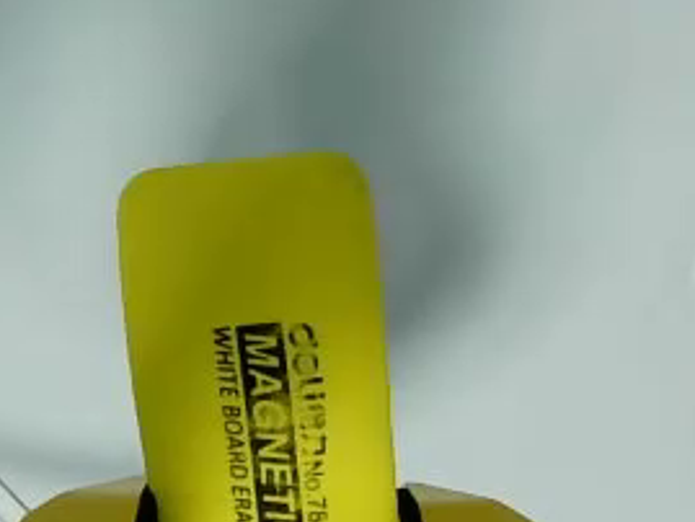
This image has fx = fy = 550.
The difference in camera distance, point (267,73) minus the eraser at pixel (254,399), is 7.4 cm.
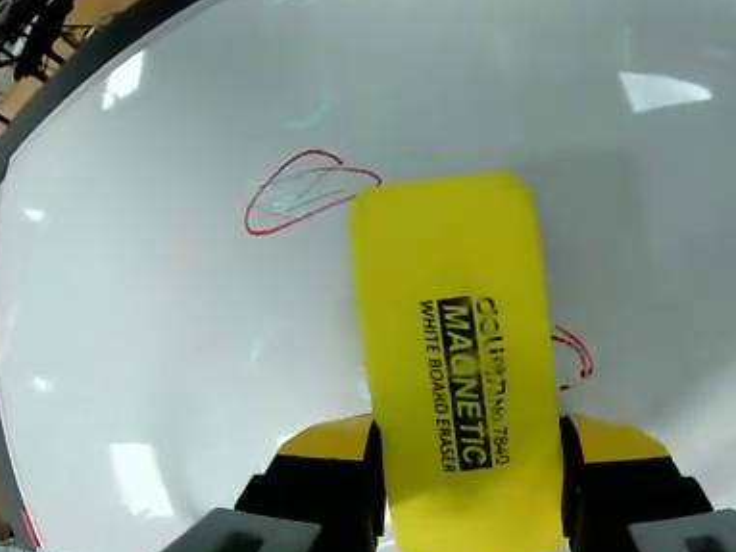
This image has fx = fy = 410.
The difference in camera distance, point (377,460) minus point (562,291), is -2.4 cm.
